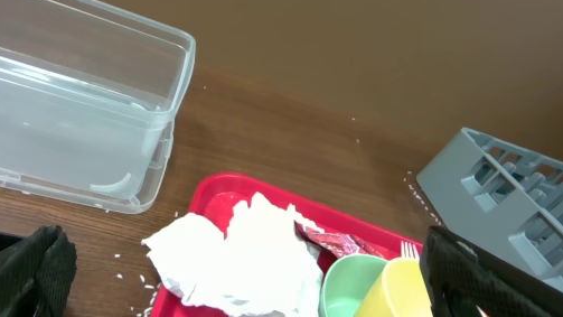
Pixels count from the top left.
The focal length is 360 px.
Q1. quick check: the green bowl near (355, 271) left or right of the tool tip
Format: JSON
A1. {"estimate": "right"}

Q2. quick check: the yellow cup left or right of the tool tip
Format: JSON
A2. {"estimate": "right"}

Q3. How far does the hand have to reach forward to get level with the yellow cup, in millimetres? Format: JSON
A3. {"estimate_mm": 112}

